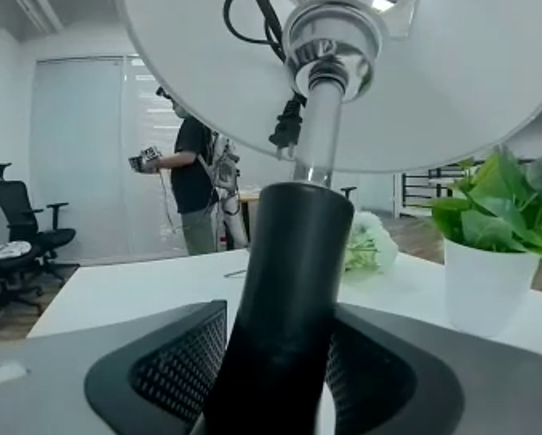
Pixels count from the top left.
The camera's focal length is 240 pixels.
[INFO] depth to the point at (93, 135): 213 centimetres.
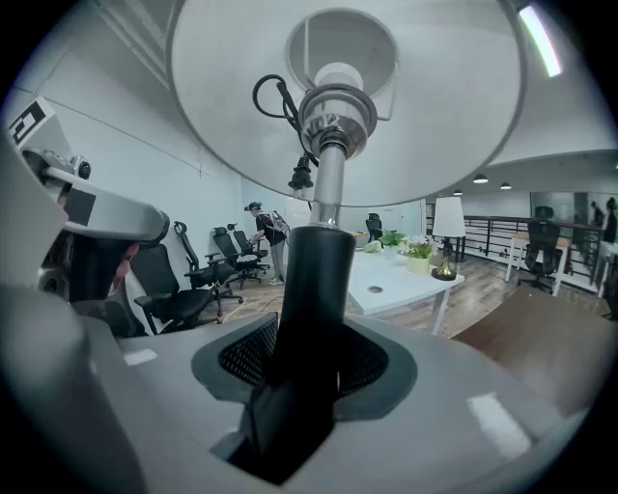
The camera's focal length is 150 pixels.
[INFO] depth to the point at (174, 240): 137 centimetres.
